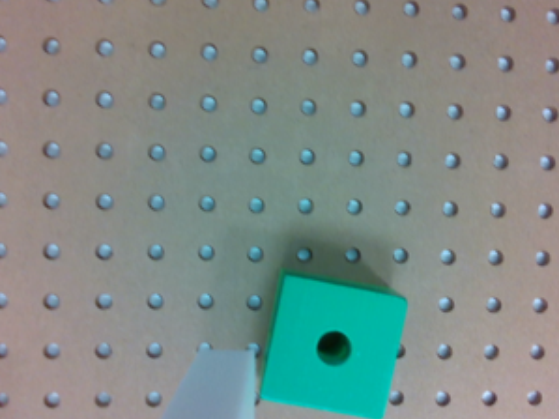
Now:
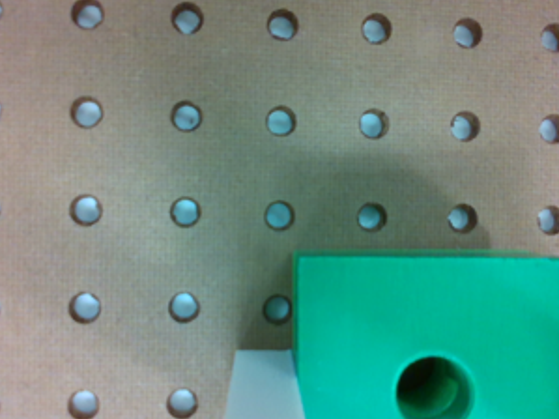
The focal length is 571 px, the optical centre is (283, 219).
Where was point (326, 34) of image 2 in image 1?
[280, 160]
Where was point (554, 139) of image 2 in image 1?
[404, 212]
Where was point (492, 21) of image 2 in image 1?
[370, 151]
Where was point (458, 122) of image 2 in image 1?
[351, 203]
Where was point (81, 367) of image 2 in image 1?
[153, 331]
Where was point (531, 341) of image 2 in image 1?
[367, 321]
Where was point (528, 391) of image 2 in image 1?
[365, 345]
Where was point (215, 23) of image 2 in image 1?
[222, 155]
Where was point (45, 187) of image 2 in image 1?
[135, 240]
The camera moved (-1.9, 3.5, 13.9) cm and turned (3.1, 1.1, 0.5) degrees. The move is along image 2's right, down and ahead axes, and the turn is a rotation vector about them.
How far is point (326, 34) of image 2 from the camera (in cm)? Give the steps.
Match in image 1: (280, 160)
Lens distortion: small
Without the rotation = (280, 160) rotated by (-3.1, -1.1, -0.5) degrees = (269, 191)
Shift in y = 191 - 34 = 157 px
Pixels from centre = 191 - 219 = -28 px
Depth = (focal length · move down - pixels from centre · move ahead) / shift = (571 · 3.5 - (-28) · 13.9) / 157 = (1998.5 - (-389.2)) / 157 = 2387.7 / 157 = 15.2 cm
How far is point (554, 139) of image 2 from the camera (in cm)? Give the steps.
Match in image 1: (404, 212)
Lens distortion: small
Without the rotation = (404, 212) rotated by (-3.1, -1.1, -0.5) degrees = (393, 242)
Shift in x = 393 - 554 = -161 px
Pixels from centre = 393 - 283 = 110 px
Depth = (focal length · move right - pixels from centre · move ahead) / shift = (571 · (-1.9) - 110 · 13.9) / (-161) = (-1084.9 - 1529) / (-161) = -2613.9 / (-161) = 16.2 cm
